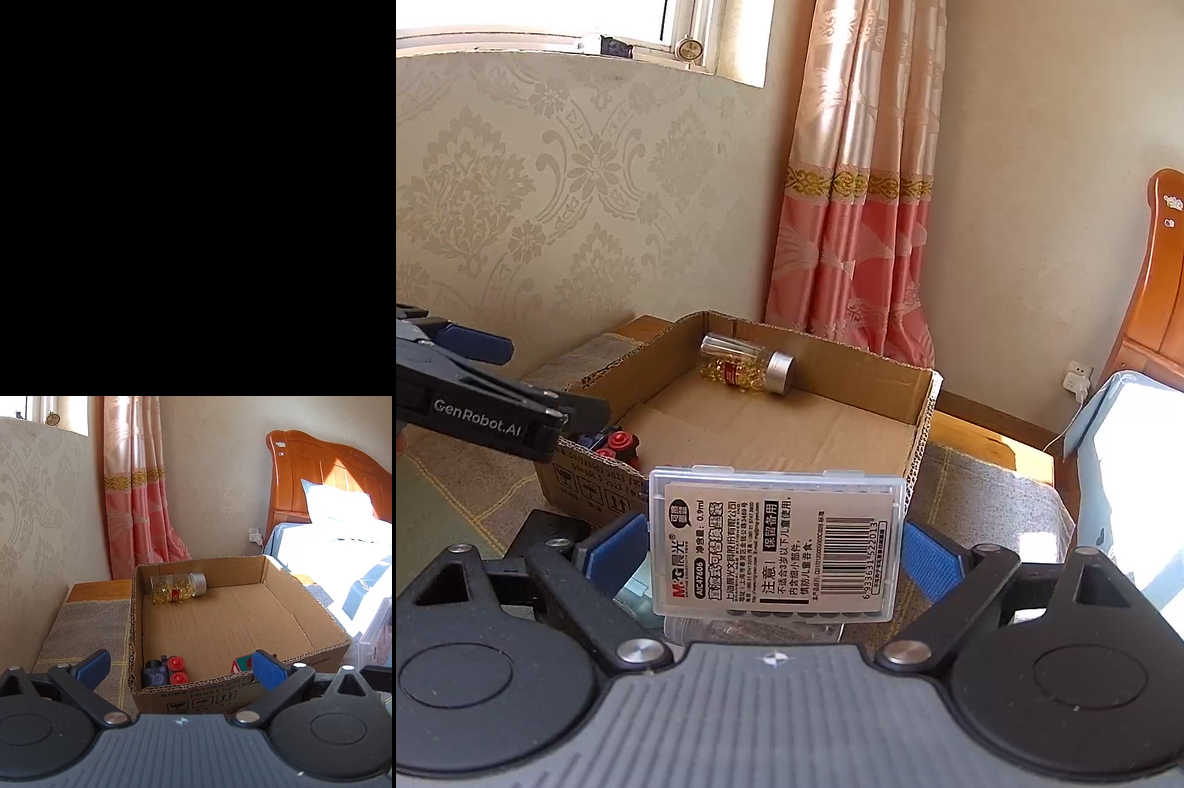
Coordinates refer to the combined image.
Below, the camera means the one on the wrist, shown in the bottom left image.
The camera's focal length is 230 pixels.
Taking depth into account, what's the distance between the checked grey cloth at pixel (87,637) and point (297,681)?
about 31 cm
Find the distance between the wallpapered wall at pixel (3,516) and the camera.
about 20 cm
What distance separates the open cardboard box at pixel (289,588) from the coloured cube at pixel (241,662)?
about 19 cm
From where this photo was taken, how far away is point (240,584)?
about 44 cm
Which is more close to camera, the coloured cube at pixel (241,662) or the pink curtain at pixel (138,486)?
the coloured cube
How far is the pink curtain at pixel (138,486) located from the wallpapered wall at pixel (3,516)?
about 60 cm
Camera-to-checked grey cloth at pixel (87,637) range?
about 31 cm
